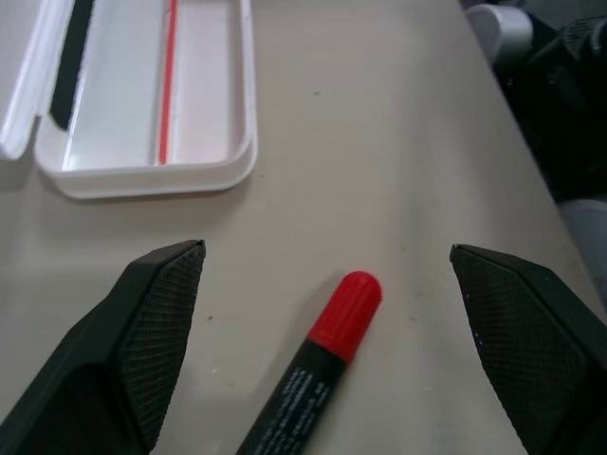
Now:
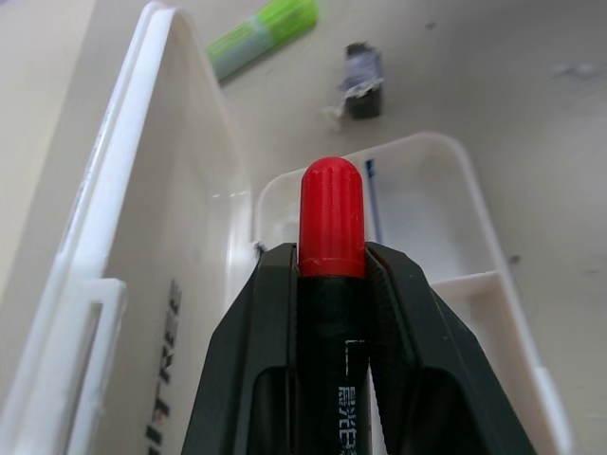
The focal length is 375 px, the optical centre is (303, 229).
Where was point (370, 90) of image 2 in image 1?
out of view
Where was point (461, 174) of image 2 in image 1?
out of view
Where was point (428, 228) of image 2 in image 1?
out of view
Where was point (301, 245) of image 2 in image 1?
on the gripper
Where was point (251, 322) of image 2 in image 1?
on the gripper
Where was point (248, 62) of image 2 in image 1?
out of view
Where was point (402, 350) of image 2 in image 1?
on the gripper
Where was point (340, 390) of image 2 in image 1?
out of view
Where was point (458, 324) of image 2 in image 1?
on the gripper
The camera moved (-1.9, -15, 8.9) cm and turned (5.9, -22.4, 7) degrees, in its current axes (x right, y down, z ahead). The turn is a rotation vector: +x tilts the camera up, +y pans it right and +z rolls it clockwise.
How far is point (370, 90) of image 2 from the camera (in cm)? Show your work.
Same point in image 1: out of view, so can't triangulate
Depth ~ 20.2 cm
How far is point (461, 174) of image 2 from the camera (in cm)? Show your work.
Same point in image 1: out of view, so can't triangulate
Depth ~ 16.4 cm
